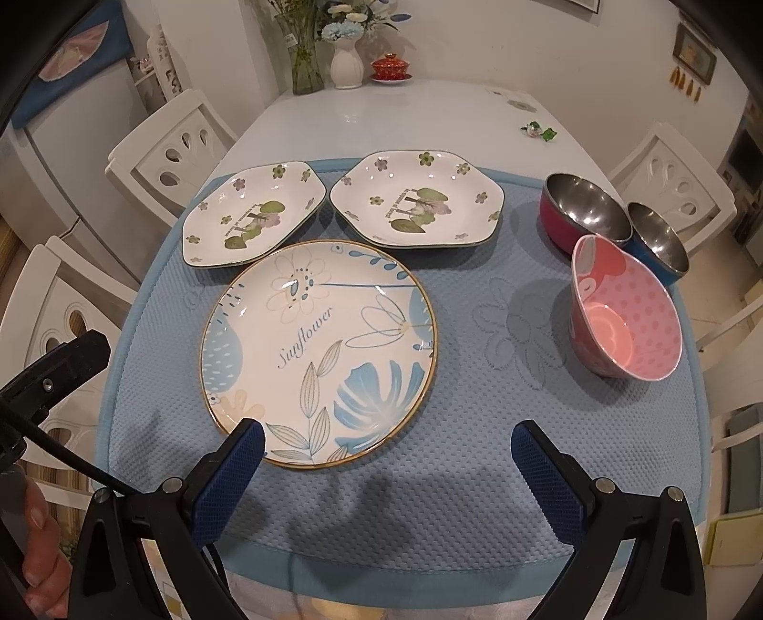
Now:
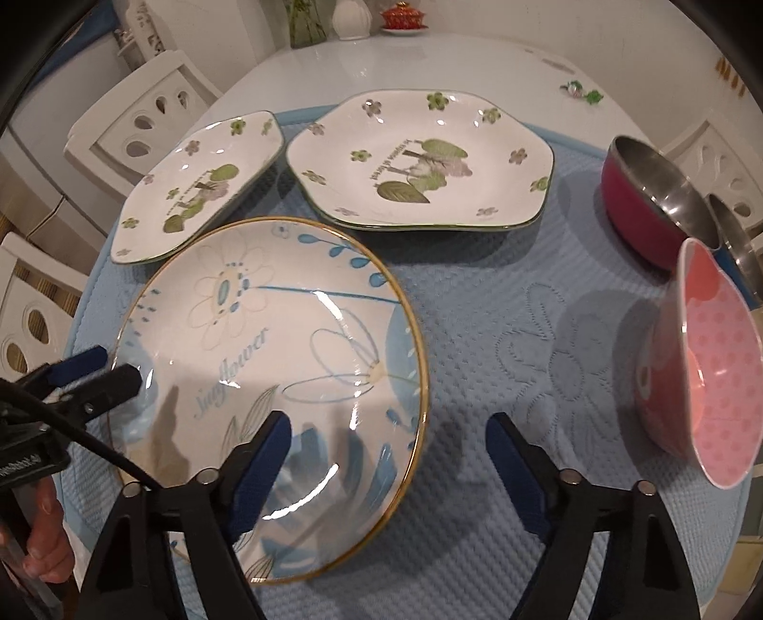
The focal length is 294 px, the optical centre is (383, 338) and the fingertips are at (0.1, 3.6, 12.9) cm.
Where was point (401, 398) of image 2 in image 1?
[421, 335]
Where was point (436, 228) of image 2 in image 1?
[431, 246]
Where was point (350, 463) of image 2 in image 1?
[393, 379]
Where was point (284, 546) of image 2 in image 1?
[354, 438]
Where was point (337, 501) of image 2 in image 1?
[388, 402]
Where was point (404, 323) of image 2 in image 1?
[419, 296]
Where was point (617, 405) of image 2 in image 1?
[557, 346]
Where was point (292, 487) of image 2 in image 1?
[356, 401]
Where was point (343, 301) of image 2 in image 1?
[380, 290]
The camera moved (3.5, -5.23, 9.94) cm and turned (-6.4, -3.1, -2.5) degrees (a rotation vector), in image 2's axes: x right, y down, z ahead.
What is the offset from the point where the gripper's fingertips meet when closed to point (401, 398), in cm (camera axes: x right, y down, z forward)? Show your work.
Same point in image 1: (421, 335)
Lens distortion: small
Without the rotation = (421, 335) rotated by (6.4, 3.1, 2.5) degrees = (438, 304)
Disparity in y = 304 - 398 = -94 px
Pixels from centre = 304 - 338 = -34 px
Depth = (focal length * move down - pixels from centre * move ahead) / disparity = (294 * (-5.23) - (-34) * 9.94) / (-94) = (-1537.62 - (-337.96)) / (-94) = -1199.66 / (-94) = 12.8 cm
Right of the camera = (x - centre x) * depth / focal length = (401 - 383) * 12.8 / 294 = 0.8 cm
Down from the camera = (y - centre y) * depth / focal length = (398 - 338) * 12.8 / 294 = 2.6 cm
Offset = (right, down, depth) - fingertips = (0.8, 2.6, 12.8) - (0.1, 3.6, 12.9) = (0.7, -1.0, -0.1) cm
Would closing now pinch that exact spot? yes
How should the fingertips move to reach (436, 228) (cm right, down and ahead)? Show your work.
Same point in image 1: (431, 246)
Lens distortion: too large to triangulate
Depth: about 14.0 cm
Right of the camera: about 2.7 cm
Down from the camera: about -5.6 cm
Offset = (right, down, depth) - fingertips = (2.7, -5.6, 14.0) - (0.1, 3.6, 12.9) = (2.6, -9.2, 1.1) cm
Would closing now pinch that exact spot? no
